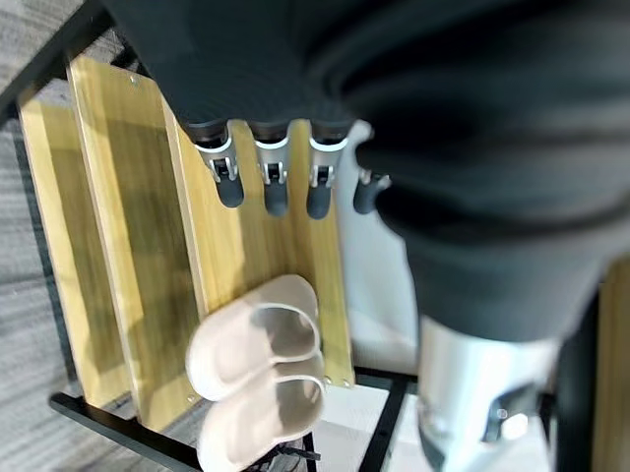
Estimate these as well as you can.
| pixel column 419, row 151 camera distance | 0.06 meters |
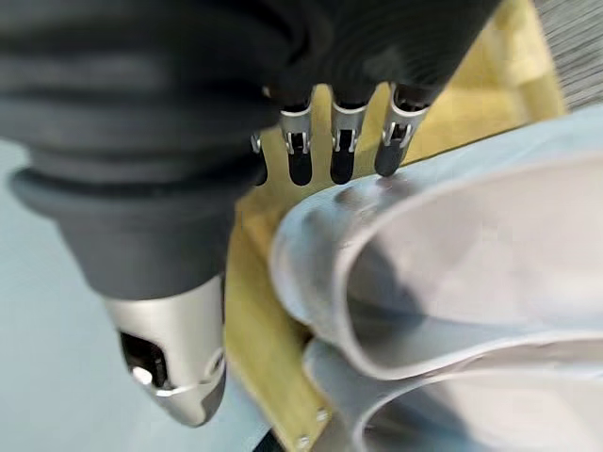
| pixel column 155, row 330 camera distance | 0.06 meters |
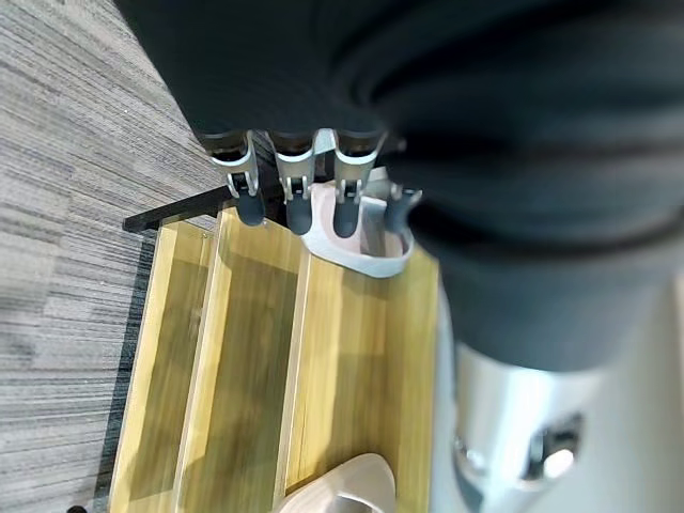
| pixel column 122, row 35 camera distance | 0.66 meters |
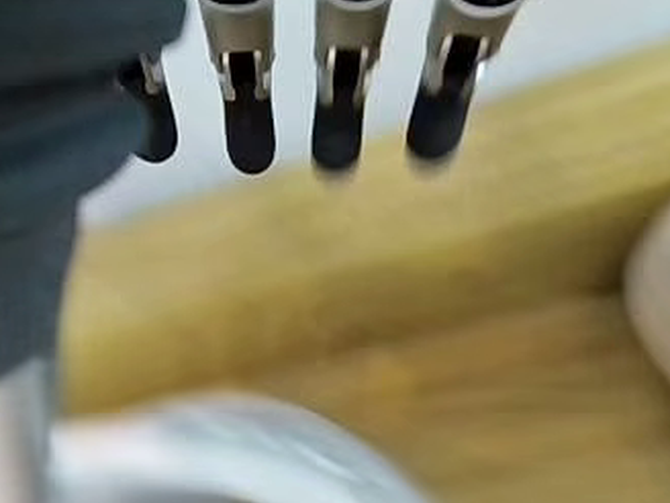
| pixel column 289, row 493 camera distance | 0.14 meters |
